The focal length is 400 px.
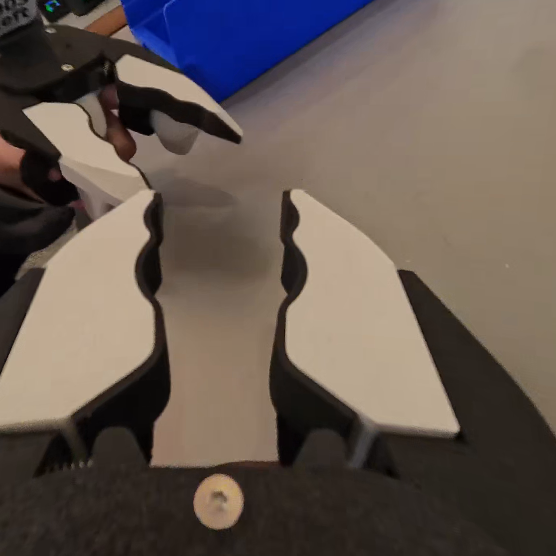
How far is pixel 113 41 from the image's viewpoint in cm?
23.1

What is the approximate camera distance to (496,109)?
0.834 ft

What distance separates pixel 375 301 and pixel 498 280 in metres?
0.136

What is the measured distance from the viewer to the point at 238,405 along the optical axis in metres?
0.204

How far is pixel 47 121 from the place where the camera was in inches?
7.37

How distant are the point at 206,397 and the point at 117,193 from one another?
11.2 cm

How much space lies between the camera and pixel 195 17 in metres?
0.296

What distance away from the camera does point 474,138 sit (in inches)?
9.78

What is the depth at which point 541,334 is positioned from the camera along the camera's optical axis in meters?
0.183

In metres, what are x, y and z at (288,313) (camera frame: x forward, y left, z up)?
(0.084, -0.001, -0.006)

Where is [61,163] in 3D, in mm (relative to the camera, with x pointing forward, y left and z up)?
(181, 109, 57)

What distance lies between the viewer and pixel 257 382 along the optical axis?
20.8 cm

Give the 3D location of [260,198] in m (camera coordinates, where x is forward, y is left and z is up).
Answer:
(0.279, 0.014, 0.058)

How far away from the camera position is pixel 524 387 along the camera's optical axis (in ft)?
0.574
